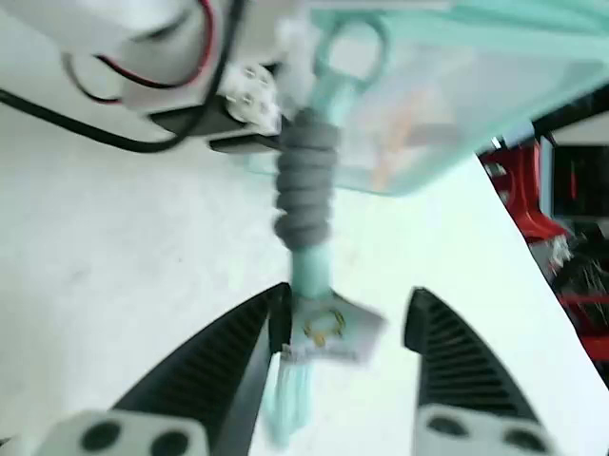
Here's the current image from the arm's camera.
Would you say the spot at x=55, y=306 is behind the spot at x=579, y=424, depth-wise, from the camera's view?

no

Compare the depth of the spot at x=500, y=230 and the spot at x=120, y=317; which is closer to the camera?

spot at x=120, y=317

Please tell me the depth of the spot at x=108, y=159 as seen from the camera. In inches, please. Round it.

11

Let me check the distance from the spot at x=120, y=317 to the spot at x=500, y=230. In inches, please. Round it.

16

